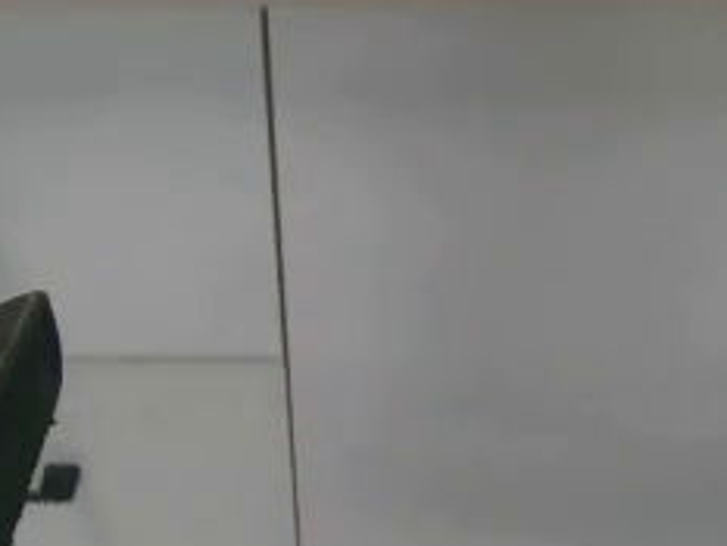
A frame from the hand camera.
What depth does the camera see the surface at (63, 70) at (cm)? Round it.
About 40 cm.

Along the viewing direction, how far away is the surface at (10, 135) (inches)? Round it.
It's roughly 17 in from the lens.

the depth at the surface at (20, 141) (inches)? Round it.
Depth: 17 in.

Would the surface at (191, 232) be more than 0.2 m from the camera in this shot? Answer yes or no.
yes

